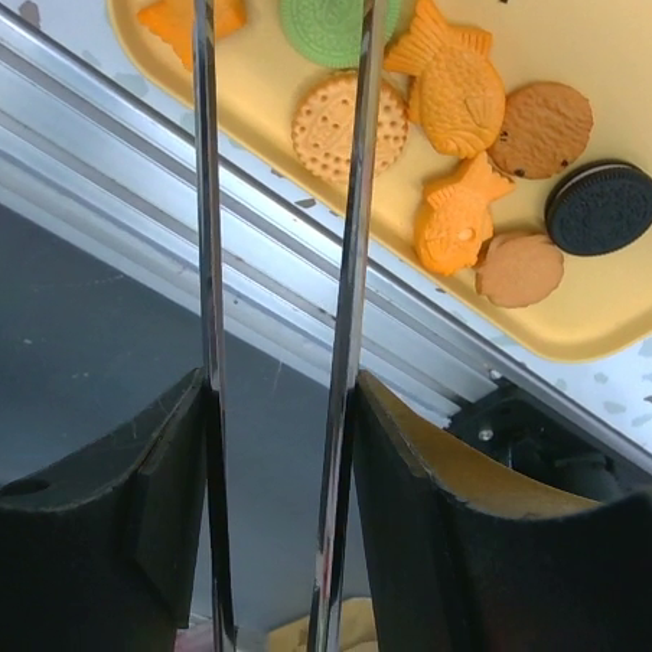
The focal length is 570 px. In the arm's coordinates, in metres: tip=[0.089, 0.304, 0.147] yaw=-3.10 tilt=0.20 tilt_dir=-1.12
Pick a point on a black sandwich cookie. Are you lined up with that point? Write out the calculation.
Black sandwich cookie: pixel (602, 205)
Spot straight below the gripper: (305, 168)
Offset right in the image ≈ 0.131 m
Offset up in the image ≈ -0.012 m
Image right, in the arm's axes = (cos(yaw), sin(yaw)) = (cos(-3.10), sin(-3.10)) = (-0.999, -0.042)
Image up, in the arm's axes = (-sin(yaw), cos(yaw)) = (0.042, -0.999)
Move = offset right · image right + offset up · image up = 0.131 · (-0.999, -0.042) + (-0.012) · (0.042, -0.999) = (-0.131, 0.006) m
Goal = tip + move = (0.089, 0.304) + (-0.131, 0.006) = (-0.042, 0.310) m
Distance to move = √((-0.131)² + 0.006²) = 0.131 m
Lined up (within 0.02 m)? 0.131 ≥ 0.02, so no
